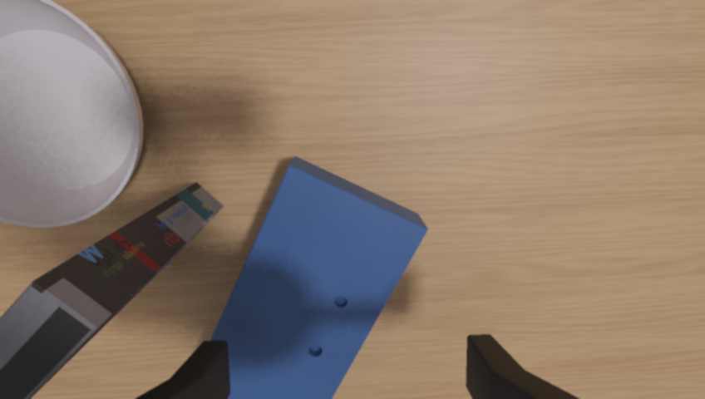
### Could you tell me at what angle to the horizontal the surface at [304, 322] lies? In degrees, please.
0 deg

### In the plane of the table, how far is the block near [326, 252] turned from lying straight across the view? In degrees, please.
64 deg

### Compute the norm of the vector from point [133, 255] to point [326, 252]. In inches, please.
3 inches

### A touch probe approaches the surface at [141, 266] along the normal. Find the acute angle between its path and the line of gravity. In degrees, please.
90 deg

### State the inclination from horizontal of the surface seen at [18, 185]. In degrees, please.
50 deg

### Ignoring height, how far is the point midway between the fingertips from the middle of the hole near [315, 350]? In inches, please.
1 inch

